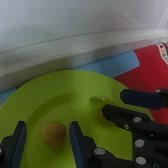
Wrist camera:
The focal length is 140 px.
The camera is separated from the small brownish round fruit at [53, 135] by 13 cm.
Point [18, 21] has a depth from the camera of 11 cm.
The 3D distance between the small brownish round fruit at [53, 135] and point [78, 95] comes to 7 cm.
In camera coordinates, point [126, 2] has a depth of 18 cm.
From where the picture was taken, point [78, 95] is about 18 cm away.
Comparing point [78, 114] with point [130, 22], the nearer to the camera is point [78, 114].
